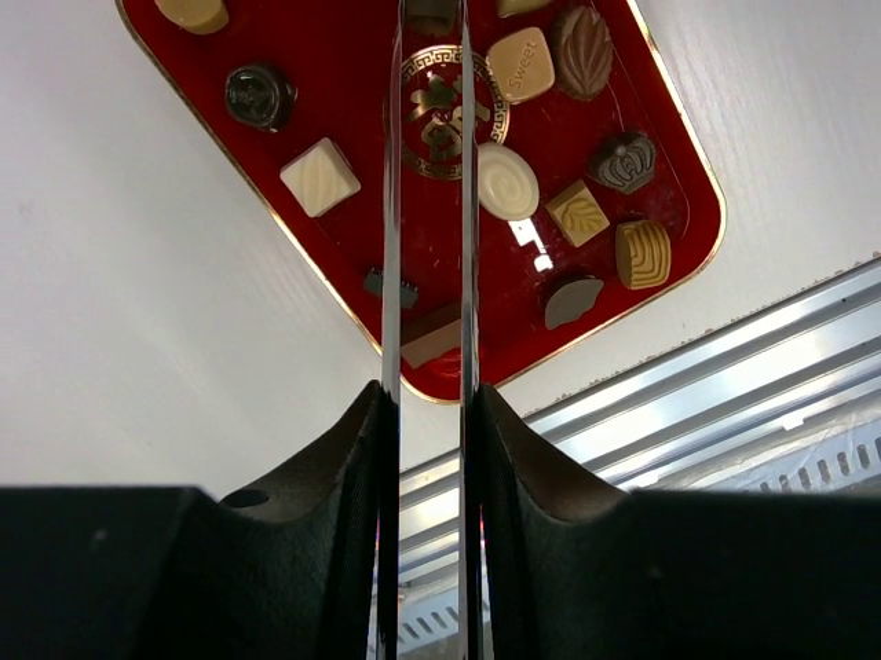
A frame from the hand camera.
1. To protect a centred gripper from the chocolate at column 582, row 41, on which side should a bumper pad go, right or left?
[1] right
[2] left
1
2. After mirroring the image left-to-right, is the chocolate at column 582, row 41 on the right or left side?
[1] right
[2] left
2
3. With y measured upward from the image's bottom edge, which of the round white swirl at column 505, row 178 or the chocolate at column 582, row 41 comes first when sorting by y descending?
[1] the round white swirl
[2] the chocolate
2
